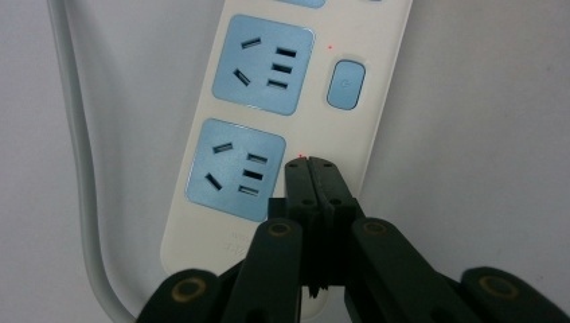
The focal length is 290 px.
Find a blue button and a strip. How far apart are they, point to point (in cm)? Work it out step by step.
Blue button: pixel (346, 84), depth ≈ 11.2 cm
Strip: pixel (377, 101), depth ≈ 11.2 cm
Offset in the image plane ≈ 1.4 cm
Depth offset = 11.2 - 11.2 = 0.0 cm
Total distance = √(offset in the image plane² + depth offset²) = √(1.4² + 0.0²) = 1.4 cm
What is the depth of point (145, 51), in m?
0.153
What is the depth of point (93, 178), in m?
0.156
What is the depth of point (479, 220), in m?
0.132
